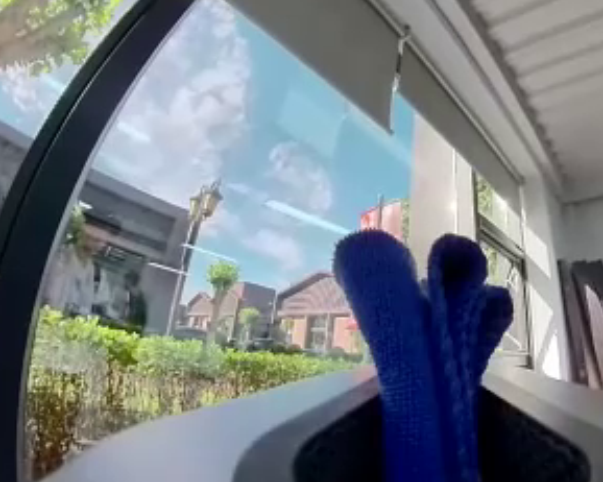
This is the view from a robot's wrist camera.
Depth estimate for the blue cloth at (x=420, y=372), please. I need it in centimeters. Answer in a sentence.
The blue cloth at (x=420, y=372) sits 7.3 cm from the camera.
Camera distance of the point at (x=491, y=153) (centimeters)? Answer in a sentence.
The depth of the point at (x=491, y=153) is 187.3 cm.
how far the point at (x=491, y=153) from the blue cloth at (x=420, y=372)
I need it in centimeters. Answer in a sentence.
The distance from the point at (x=491, y=153) to the blue cloth at (x=420, y=372) is 229.9 cm.
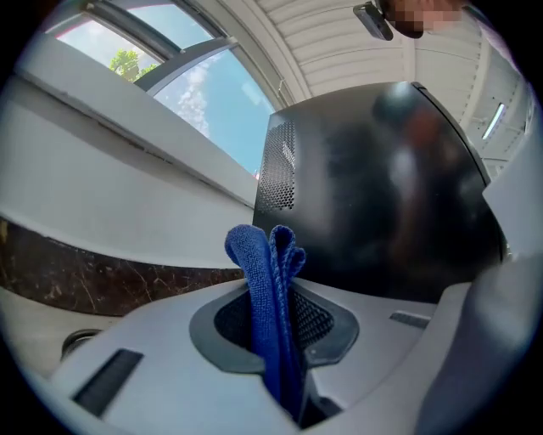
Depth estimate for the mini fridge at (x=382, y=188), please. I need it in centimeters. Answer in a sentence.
The mini fridge at (x=382, y=188) sits 11.6 cm from the camera.
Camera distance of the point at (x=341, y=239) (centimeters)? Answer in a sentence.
The depth of the point at (x=341, y=239) is 12.8 cm.
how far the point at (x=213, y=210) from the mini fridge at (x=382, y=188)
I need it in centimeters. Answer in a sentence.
The distance from the point at (x=213, y=210) to the mini fridge at (x=382, y=188) is 32.7 cm.
